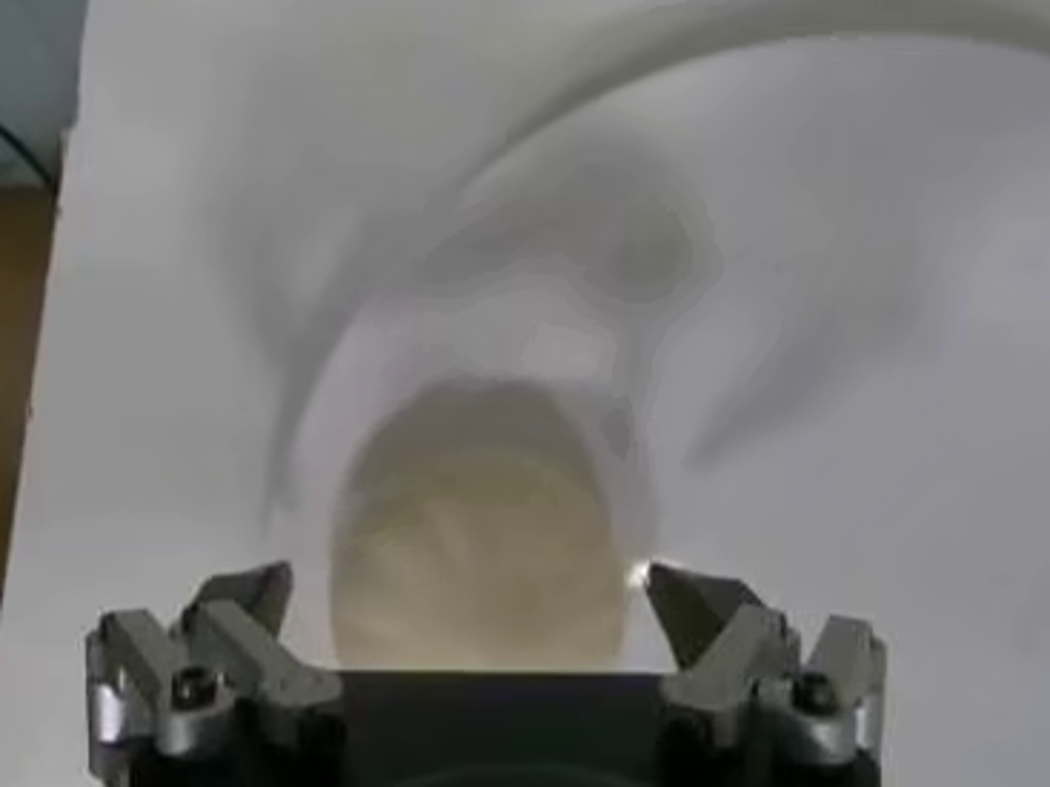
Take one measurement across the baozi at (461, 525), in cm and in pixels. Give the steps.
Actual span ≈ 7.2 cm
Edge pixels: (339, 525), (610, 525)
Span in the image = 610 − 339 = 271 px
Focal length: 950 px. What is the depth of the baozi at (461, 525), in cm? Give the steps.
Depth = focal length × actual span / span in the image = 950 × 7.2 / 271 = 25.2 cm
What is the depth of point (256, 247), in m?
0.275
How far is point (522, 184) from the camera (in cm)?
24.4
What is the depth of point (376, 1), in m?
0.271
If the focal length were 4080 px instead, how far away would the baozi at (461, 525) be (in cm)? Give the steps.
Depth = focal length × actual span / span in the image = 4080 × 7.2 / 271 = 108.4 cm
